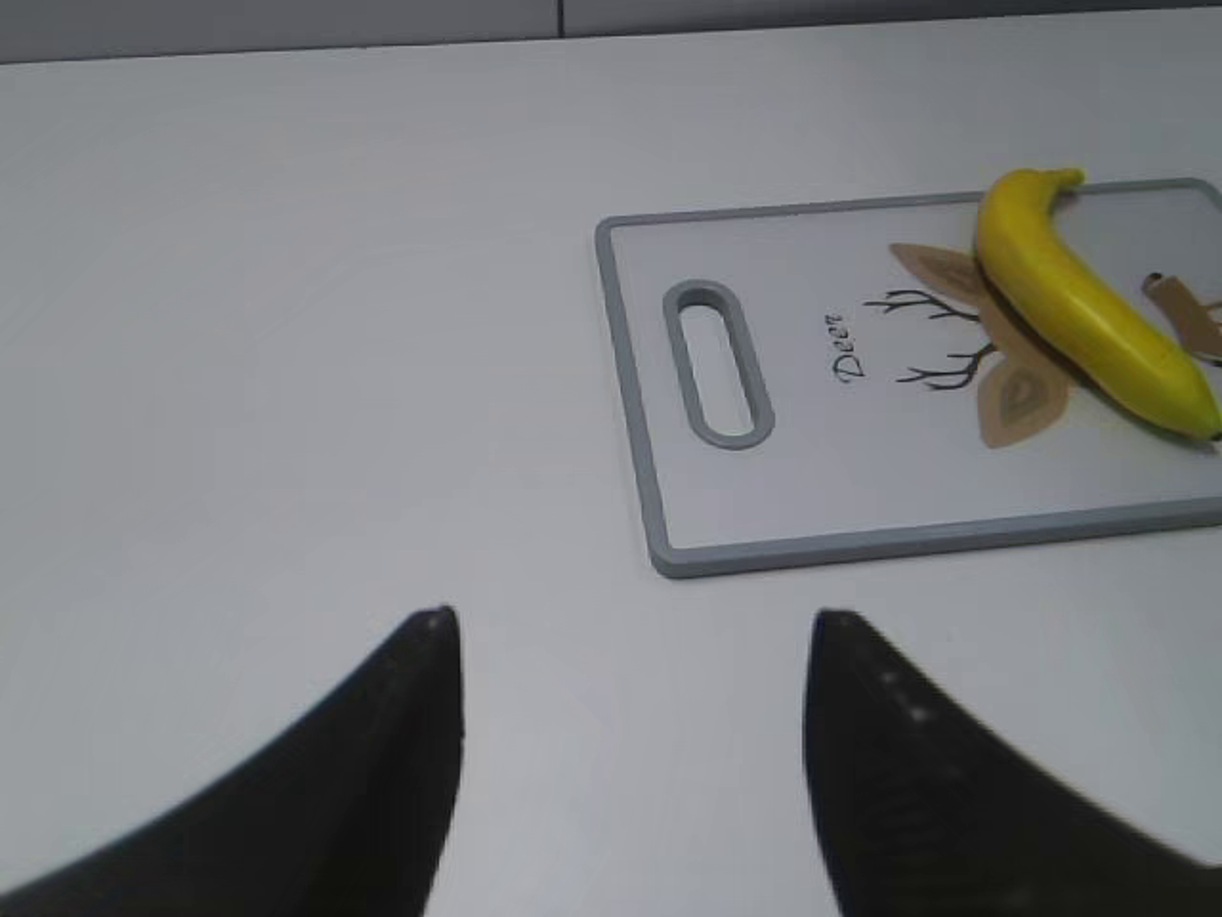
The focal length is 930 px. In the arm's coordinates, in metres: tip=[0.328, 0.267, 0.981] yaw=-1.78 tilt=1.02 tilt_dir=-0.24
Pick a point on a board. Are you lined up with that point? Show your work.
Board: at (631, 383)
Where the gripper would land if it went straight down: below the image
Gap right in the image ≈ 0.016 m
Gap up in the image ≈ 0.241 m
Image right, in the arm's axes = (cos(yaw), sin(yaw)) = (cos(-1.78), sin(-1.78)) = (-0.208, -0.978)
Image up, in the arm's axes = (-sin(yaw), cos(yaw)) = (0.978, -0.208)
Move = gap right × image right + gap up × image up = 0.016 × (-0.208, -0.978) + 0.241 × (0.978, -0.208) = (0.232, -0.066) m
Target = tip + move = (0.328, 0.267) + (0.232, -0.066) = (0.560, 0.201) m
Length of the move = √(0.232² + (-0.066)²) = 0.241 m
Lined up (within 0.02 m)? 0.241 ≥ 0.02, so no
